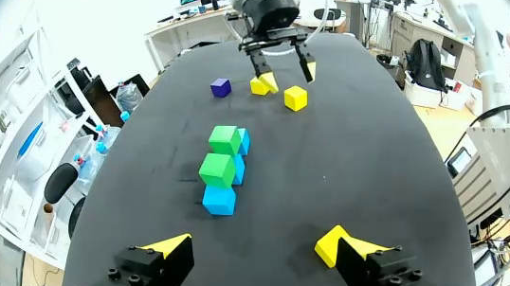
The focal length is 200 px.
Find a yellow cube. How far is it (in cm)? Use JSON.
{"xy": [296, 97], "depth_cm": 32.1}
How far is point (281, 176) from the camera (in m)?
0.267
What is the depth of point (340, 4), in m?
1.938
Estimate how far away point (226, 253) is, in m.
0.213
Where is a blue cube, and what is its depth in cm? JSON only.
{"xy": [220, 199], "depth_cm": 22.3}
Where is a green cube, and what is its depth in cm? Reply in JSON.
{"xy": [218, 169], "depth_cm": 21.3}
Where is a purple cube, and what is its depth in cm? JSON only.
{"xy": [220, 87], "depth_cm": 38.5}
